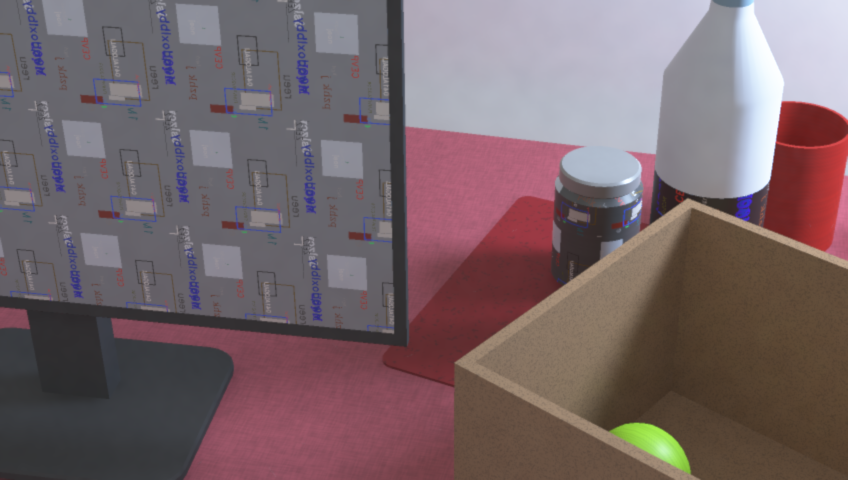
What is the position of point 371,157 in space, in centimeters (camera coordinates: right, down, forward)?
(-3.4, -5.4, 91.0)

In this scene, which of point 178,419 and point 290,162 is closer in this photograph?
point 290,162

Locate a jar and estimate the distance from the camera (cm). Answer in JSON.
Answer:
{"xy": [593, 208], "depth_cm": 115.1}

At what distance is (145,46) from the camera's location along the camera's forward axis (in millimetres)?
895

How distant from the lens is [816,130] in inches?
49.97

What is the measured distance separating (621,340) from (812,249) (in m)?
0.146

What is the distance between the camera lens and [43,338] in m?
1.056

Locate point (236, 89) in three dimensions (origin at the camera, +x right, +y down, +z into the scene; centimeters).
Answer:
(-12.1, -9.7, 90.0)

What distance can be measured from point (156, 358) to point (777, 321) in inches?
19.15

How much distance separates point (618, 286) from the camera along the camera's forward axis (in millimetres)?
956

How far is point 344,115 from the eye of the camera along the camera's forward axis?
2.943 ft

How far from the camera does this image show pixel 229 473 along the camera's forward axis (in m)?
1.019

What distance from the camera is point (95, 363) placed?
3.479 ft

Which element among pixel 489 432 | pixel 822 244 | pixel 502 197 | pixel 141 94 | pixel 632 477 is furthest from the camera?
pixel 502 197

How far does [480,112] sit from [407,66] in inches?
3.78

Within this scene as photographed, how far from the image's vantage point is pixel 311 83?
0.889 metres

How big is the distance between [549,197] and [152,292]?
47.9cm
